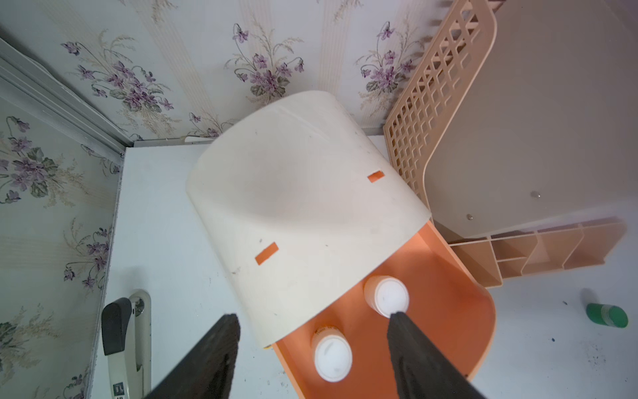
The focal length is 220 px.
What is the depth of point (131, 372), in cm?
32.2
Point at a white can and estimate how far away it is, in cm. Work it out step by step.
Pixel: (331, 346)
Edges: (313, 357), (351, 350)
Size in the image = √((351 − 313)² + (357 − 350)²) = 39 px
Physical size ≈ 3.2 cm
Depth = focal length × physical size / size in the image = 220 × 3.2 / 39 = 18.1 cm
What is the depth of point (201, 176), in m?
0.210
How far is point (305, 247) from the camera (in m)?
0.174
